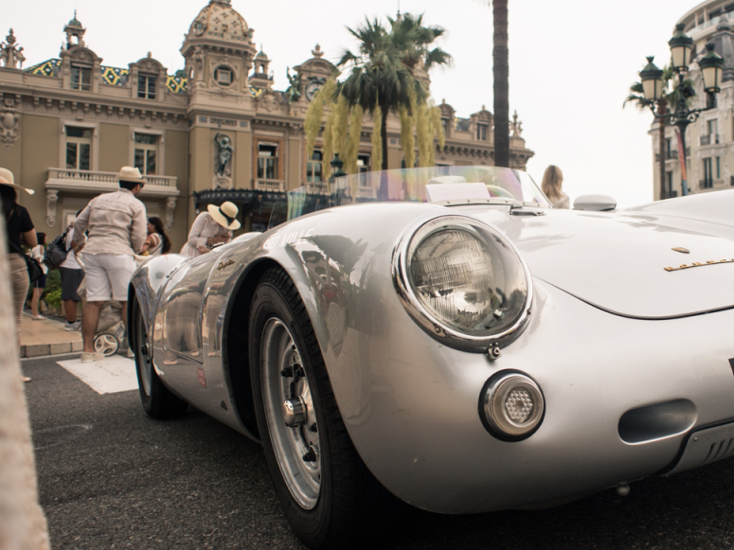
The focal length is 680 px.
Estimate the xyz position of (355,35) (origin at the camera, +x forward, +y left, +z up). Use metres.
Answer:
(23.21, 0.32, 8.02)

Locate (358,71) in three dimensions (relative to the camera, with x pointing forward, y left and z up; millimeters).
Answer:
(22746, 218, 6684)

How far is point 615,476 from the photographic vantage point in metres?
1.36

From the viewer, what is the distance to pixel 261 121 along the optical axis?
33874mm

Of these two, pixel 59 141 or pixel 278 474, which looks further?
pixel 59 141

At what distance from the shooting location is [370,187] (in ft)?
9.64

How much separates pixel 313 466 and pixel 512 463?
706mm

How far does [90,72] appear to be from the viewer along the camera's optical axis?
32.3 m

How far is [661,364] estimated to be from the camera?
1396mm

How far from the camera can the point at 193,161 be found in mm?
32666

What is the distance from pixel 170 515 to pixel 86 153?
32530 millimetres

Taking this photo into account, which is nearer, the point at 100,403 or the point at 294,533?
the point at 294,533

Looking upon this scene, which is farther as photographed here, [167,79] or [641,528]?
[167,79]

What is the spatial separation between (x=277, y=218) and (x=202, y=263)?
1.88 feet

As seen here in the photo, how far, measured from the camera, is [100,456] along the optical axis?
2821mm

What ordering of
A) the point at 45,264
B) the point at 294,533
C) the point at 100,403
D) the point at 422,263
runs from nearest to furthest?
the point at 422,263, the point at 294,533, the point at 100,403, the point at 45,264

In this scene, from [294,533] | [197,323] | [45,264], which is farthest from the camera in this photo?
[45,264]

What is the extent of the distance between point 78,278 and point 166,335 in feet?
24.1

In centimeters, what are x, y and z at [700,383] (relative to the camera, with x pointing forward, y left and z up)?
(139, -72, -23)

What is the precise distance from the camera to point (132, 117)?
107ft

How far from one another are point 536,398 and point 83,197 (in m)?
32.4

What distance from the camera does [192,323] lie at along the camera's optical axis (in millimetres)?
2420

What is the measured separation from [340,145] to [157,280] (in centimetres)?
2013
